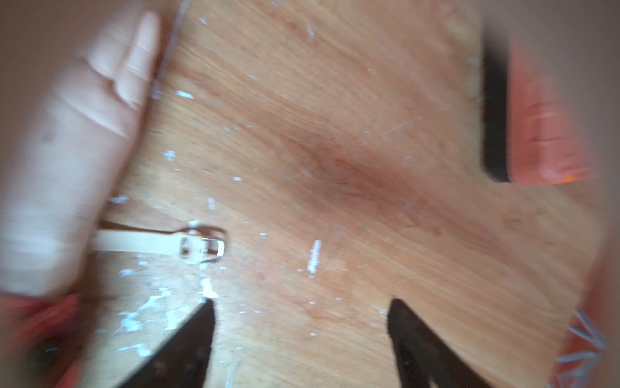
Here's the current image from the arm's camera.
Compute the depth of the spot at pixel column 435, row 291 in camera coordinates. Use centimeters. 23.2 cm from the camera.
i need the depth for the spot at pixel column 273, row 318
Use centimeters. 18.8 cm or so.
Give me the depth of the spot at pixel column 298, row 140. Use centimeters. Maybe 18.6 cm.
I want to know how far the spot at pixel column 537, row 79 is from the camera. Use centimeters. Roughly 18.5 cm.
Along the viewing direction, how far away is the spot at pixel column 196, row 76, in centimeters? The camera is 16.3 cm from the spot at pixel column 196, row 76.
